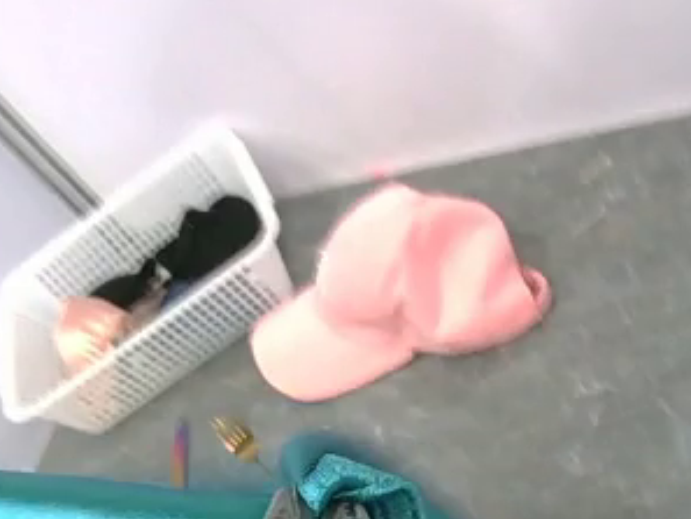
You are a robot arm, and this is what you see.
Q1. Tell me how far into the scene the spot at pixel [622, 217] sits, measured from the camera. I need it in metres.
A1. around 0.820 metres

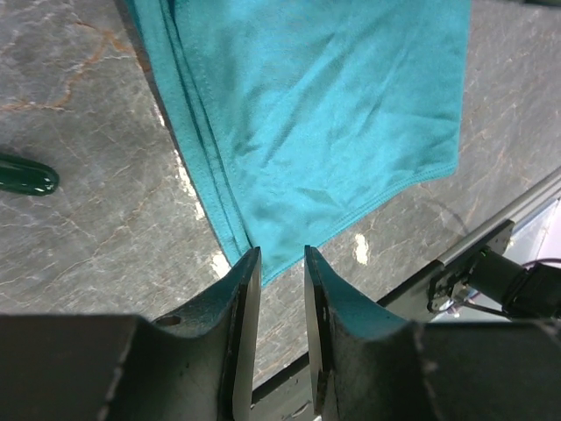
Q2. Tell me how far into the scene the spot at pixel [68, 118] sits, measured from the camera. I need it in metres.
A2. around 0.152 metres

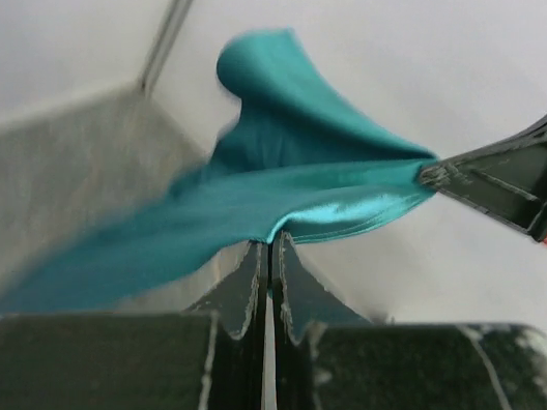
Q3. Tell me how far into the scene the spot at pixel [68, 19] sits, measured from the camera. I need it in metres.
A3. around 0.586 metres

